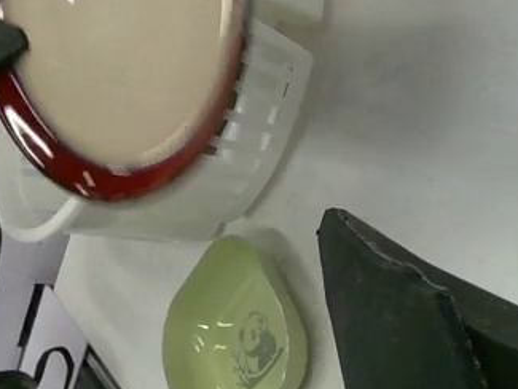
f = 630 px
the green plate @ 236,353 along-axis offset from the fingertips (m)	0.106
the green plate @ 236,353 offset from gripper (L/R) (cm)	right 4.6
